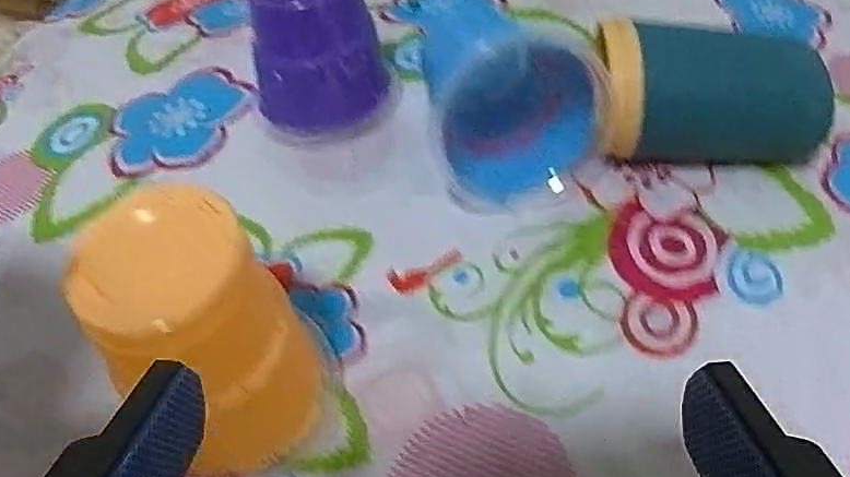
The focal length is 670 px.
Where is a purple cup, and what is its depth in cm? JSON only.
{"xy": [322, 74], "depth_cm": 30.0}
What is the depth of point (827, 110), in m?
0.264
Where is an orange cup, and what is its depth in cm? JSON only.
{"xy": [164, 276], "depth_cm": 16.1}
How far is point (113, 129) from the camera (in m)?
0.347
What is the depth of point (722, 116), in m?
0.269
